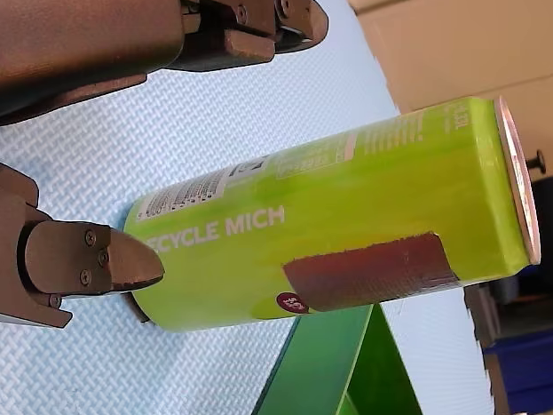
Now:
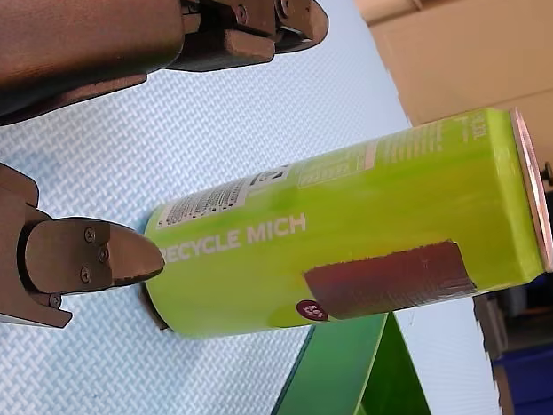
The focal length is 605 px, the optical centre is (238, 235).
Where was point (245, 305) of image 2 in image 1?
[225, 297]
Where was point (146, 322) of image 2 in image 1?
[126, 315]
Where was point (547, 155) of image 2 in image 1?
[539, 143]
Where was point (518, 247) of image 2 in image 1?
[502, 239]
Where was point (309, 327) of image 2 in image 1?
[293, 318]
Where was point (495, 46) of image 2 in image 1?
[486, 34]
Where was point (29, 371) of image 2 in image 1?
[9, 366]
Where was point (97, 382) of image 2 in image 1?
[77, 376]
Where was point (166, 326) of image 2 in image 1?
[147, 319]
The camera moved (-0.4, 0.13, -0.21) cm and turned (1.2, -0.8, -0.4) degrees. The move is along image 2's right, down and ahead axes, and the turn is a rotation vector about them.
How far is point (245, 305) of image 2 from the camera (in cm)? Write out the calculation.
In image 1: (225, 297)
Lens distortion: small
Corrected for the turn = (225, 297) rotated by (-1.2, 0.8, 0.4) degrees = (233, 310)
Shift in x = 233 - 245 = -12 px
Pixels from centre = 233 - 238 = -5 px
Depth = (focal length · move right - pixels from centre · move ahead) / shift = (605 · (-0.4) - (-5) · (-0.21)) / (-12) = (-242 - 1.05) / (-12) = -243.05 / (-12) = 20.3 cm
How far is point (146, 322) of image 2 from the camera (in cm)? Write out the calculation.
In image 1: (126, 315)
Lens distortion: small
Corrected for the turn = (126, 315) rotated by (-1.2, 0.8, 0.4) degrees = (134, 327)
Shift in x = 134 - 146 = -12 px
Pixels from centre = 134 - 238 = -104 px
Depth = (focal length · move right - pixels from centre · move ahead) / shift = (605 · (-0.4) - (-104) · (-0.21)) / (-12) = (-242 - 21.84) / (-12) = -263.84 / (-12) = 22.0 cm
